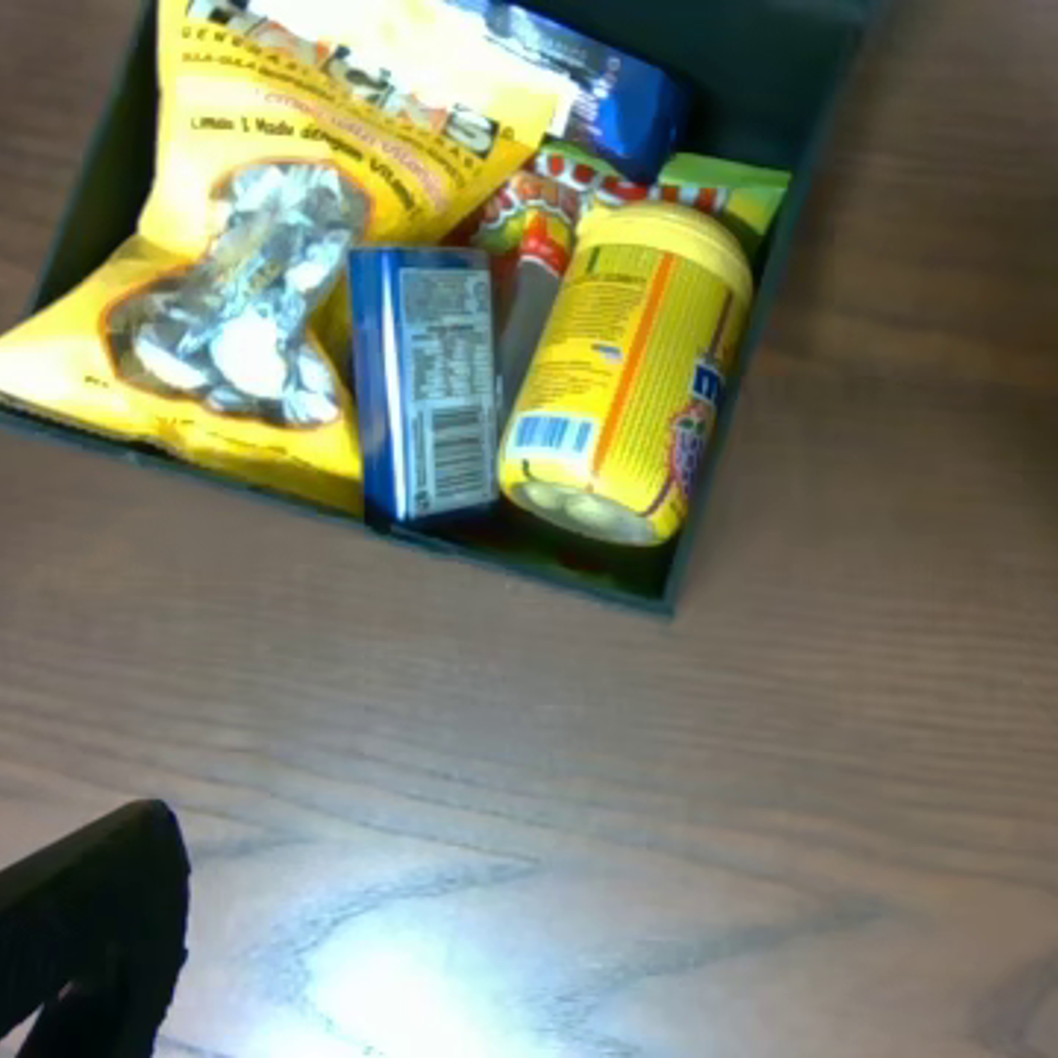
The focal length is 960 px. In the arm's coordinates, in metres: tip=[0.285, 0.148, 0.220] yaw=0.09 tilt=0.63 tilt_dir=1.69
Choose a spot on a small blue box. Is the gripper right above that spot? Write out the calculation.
Small blue box: at (421, 283)
Where the gripper would land: (653, 766)
Error right in the picture ≈ -0.063 m
Error up in the picture ≈ 0.131 m
Picture right, in the arm's axes = (cos(yaw), sin(yaw)) = (cos(0.09), sin(0.09)) = (0.996, 0.090)
Picture up, in the arm's axes = (-sin(yaw), cos(yaw)) = (-0.090, 0.996)
Move = error right * picture right + error up * picture up = -0.063 * (0.996, 0.090) + 0.131 * (-0.090, 0.996) = (-0.075, 0.125) m
New position = tip + move = (0.285, 0.148) + (-0.075, 0.125) = (0.210, 0.273) m
Length of the move = sqrt((-0.075)^2 + 0.125^2) = 0.146 m
Lined up (within 0.02 m)? 0.146 >= 0.02, so no
